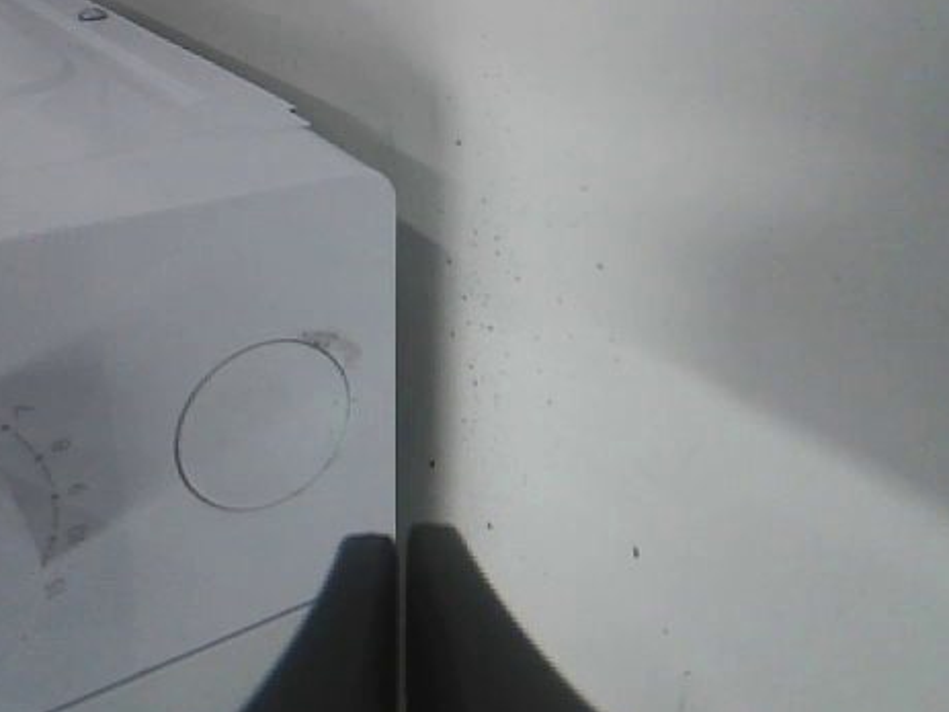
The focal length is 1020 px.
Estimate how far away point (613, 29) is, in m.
0.155
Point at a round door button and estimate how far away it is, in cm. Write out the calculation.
Pixel: (261, 421)
Endpoints: (198, 498), (329, 354)
Apparent size = √((329 - 198)² + (498 - 354)²) = 195 px
True size ≈ 3.5 cm
Distance = focal length · true size / apparent size = 1020 · 3.5 / 195 = 18.3 cm
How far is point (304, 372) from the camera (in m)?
0.184
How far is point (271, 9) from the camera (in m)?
0.249
